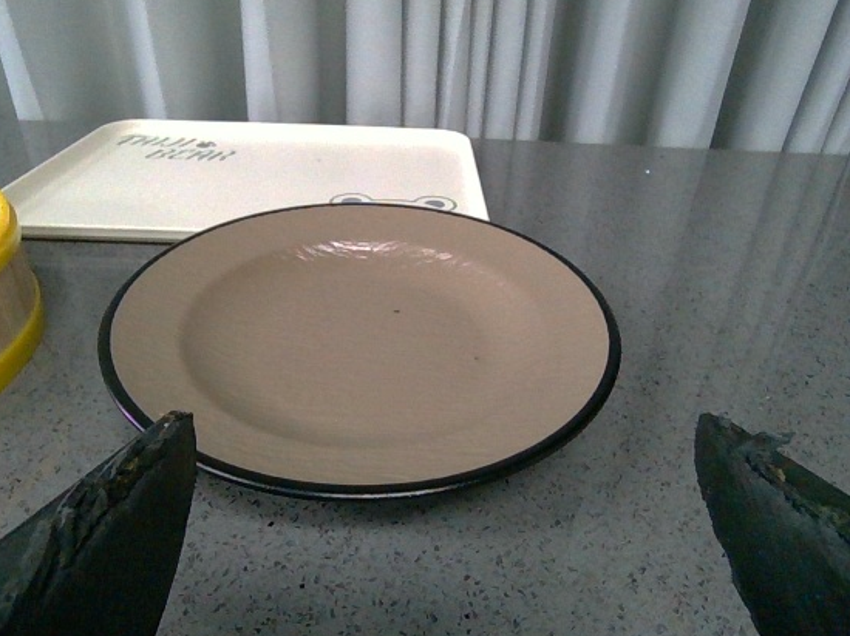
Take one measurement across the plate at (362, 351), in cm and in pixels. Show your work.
Actual size ≈ 20.6 cm
Opposite edges: (99, 351), (618, 351)
Size in the image = 618 - 99 = 519 px
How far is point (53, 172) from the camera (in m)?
0.549
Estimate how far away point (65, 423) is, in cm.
27.5
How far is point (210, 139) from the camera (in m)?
0.656
